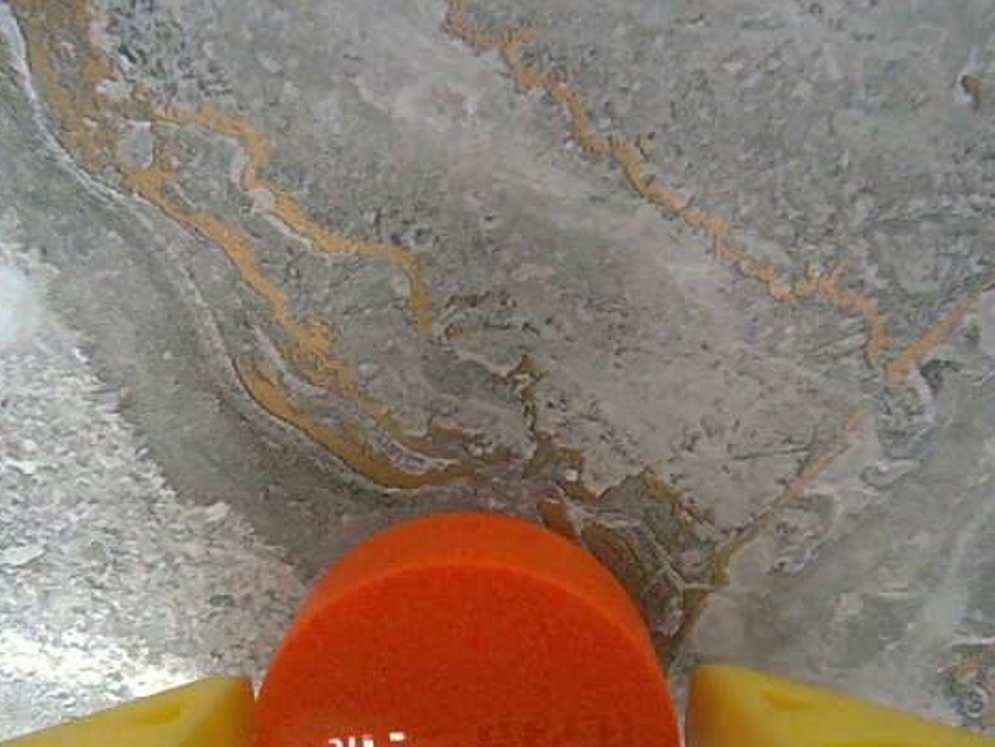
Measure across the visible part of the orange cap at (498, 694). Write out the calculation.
True span: about 4.6 cm
Edge pixels: (260, 694), (669, 694)
Span in pixels = 669 - 260 = 409 px
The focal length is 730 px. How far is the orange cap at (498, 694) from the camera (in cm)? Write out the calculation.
Depth = focal length * true span / span in pixels = 730 * 4.6 / 409 = 8.2 cm
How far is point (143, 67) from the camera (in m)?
0.089
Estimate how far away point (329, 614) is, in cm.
8.1
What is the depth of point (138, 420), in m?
0.098
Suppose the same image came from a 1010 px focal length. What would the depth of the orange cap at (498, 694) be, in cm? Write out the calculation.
Depth = focal length * true span / span in pixels = 1010 * 4.6 / 409 = 11.4 cm
